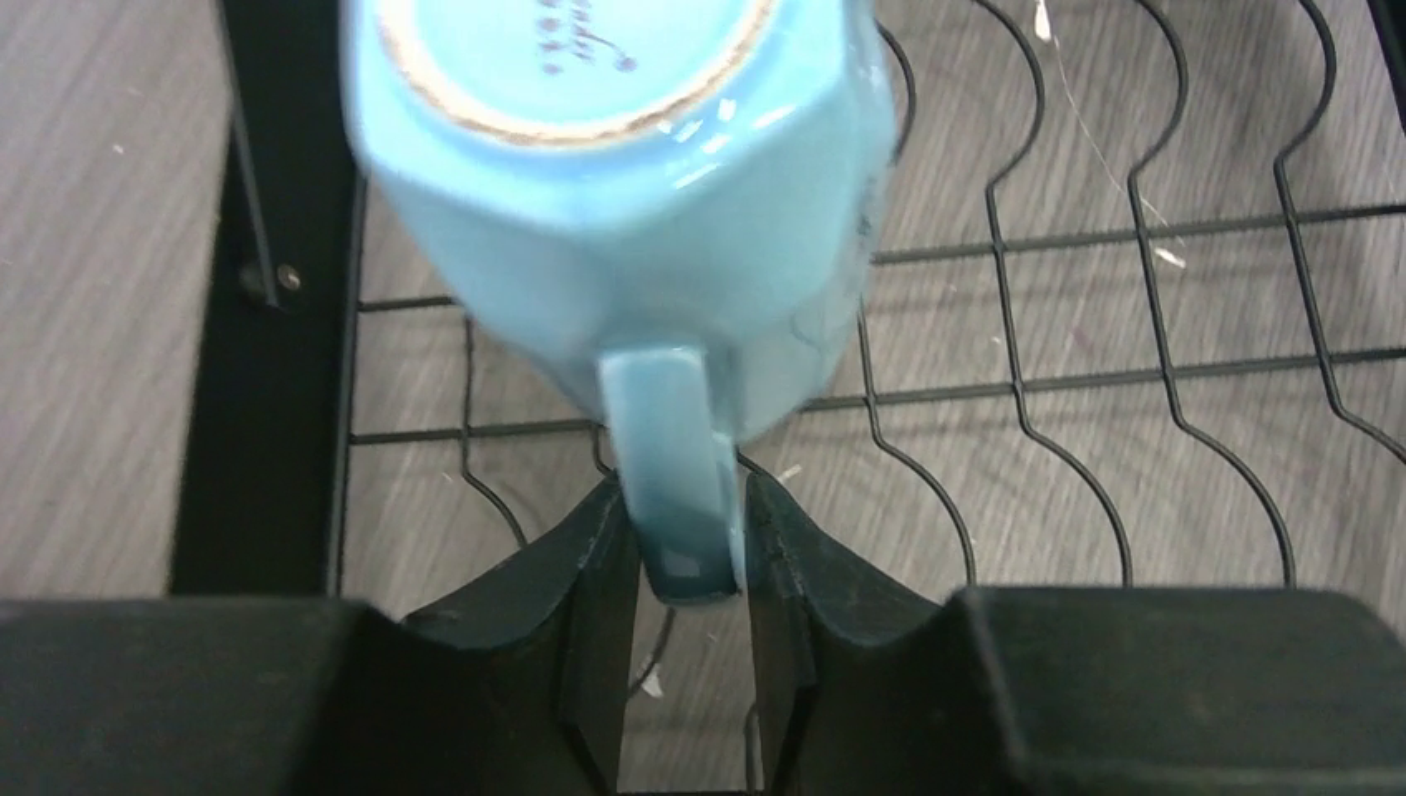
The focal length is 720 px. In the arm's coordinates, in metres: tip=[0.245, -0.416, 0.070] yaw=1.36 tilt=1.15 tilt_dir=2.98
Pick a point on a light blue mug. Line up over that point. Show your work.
Light blue mug: pixel (622, 150)
Going straight down, the gripper lands at: (690, 488)
Error right in the image ≈ 0.004 m
Error up in the image ≈ 0.026 m
Image right, in the arm's axes = (cos(yaw), sin(yaw)) = (cos(1.36), sin(1.36)) = (0.209, 0.978)
Image up, in the arm's axes = (-sin(yaw), cos(yaw)) = (-0.978, 0.209)
Move = error right · image right + error up · image up = 0.004 · (0.209, 0.978) + 0.026 · (-0.978, 0.209) = (-0.025, 0.009) m
New position = tip + move = (0.245, -0.416) + (-0.025, 0.009) = (0.220, -0.407) m
Length of the move = √((-0.025)² + 0.009²) = 0.027 m
Lined up to begin with (within 0.02 m)? 0.027 ≥ 0.02, so no
